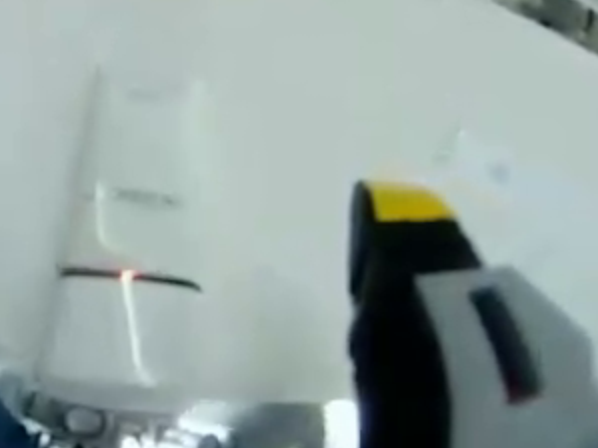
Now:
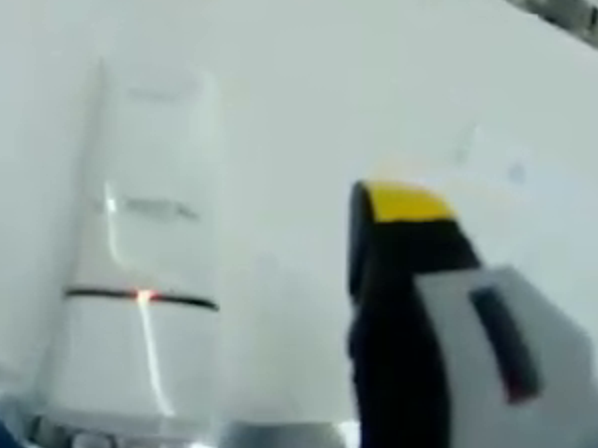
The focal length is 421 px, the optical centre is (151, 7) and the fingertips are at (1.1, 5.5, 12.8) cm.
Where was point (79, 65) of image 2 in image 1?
[75, 70]
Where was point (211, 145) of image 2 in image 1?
[198, 143]
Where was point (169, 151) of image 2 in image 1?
[160, 147]
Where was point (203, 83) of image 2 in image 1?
[192, 86]
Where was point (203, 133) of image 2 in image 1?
[190, 132]
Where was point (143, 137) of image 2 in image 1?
[136, 135]
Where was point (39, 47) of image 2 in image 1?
[35, 52]
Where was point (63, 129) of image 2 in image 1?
[58, 129]
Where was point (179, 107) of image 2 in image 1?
[171, 106]
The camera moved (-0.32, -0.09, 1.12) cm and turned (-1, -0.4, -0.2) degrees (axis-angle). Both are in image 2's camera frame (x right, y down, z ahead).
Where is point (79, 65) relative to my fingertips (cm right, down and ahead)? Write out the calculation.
Match in image 1: (75, 70)
Lens distortion: small
Corrected for the turn = (75, 70) rotated by (1, 0.4, 0.2) degrees = (78, 62)
Parallax in y = 62 - 65 = -3 px, too small to triangulate
Depth by eye ≈ 23.7 cm
Right of the camera = (x - centre x) × depth / focal length = (79 - 151) × 23.7 / 421 = -4.1 cm
Down from the camera = (y - centre y) × depth / focal length = (65 - 7) × 23.7 / 421 = 3.3 cm
From the fingertips = (right, down, depth) - fingertips = (-4.1, 3.3, 23.7) - (1.1, 5.5, 12.8) = (-5.2, -2.2, 10.9) cm
Between the fingers? no
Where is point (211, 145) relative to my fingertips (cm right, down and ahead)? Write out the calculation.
Match in image 1: (198, 143)
Lens distortion: small
Corrected for the turn = (198, 143) rotated by (1, 0.4, 0.2) degrees = (200, 135)
Parallax in x = 200 - 211 = -11 px
Pixels from centre = 200 - 151 = 49 px
Depth = (focal length × move right - pixels from centre × move ahead) / parallax = (421 × (-0.32) - 49 × 1.12) / (-11) = (-134.72 - 54.88) / (-11) = -189.6 / (-11) = 17.2 cm
Right of the camera ≈ 2.6 cm
Down from the camera ≈ 5.9 cm
From the fingertips = (right, down, depth) - fingertips = (2.6, 5.9, 17.2) - (1.1, 5.5, 12.8) = (1.5, 0.4, 4.4) cm
Between the fingers? no
